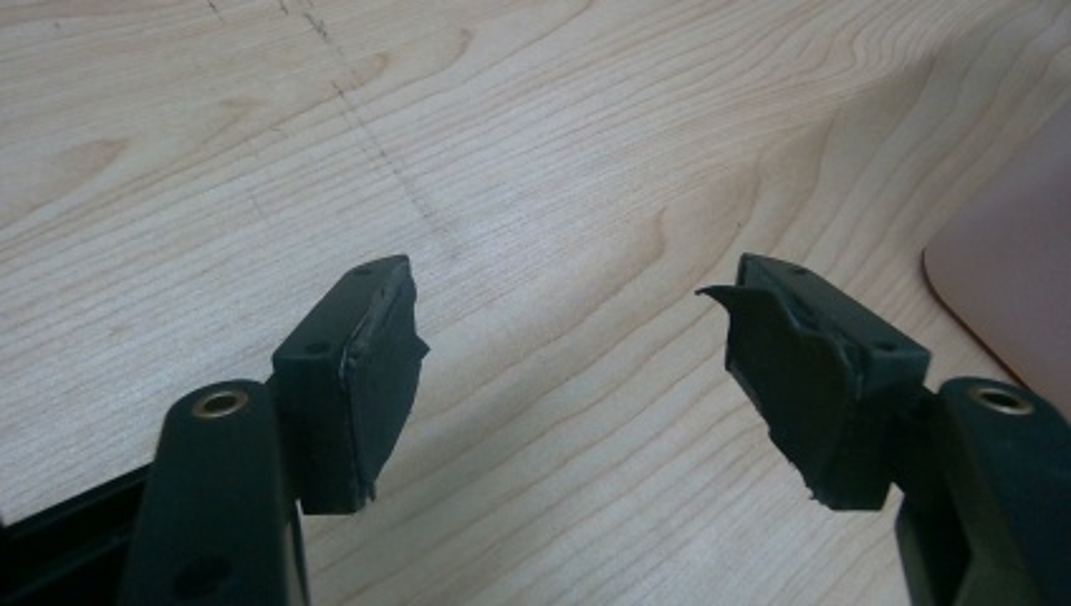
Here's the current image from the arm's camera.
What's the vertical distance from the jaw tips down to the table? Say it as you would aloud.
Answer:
Five centimetres.
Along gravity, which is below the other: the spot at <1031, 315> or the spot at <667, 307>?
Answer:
The spot at <667, 307>.
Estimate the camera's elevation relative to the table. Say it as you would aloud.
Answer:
Fourteen centimetres.
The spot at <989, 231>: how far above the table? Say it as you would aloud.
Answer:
Three centimetres.
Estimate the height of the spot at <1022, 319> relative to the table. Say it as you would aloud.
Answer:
Two centimetres.
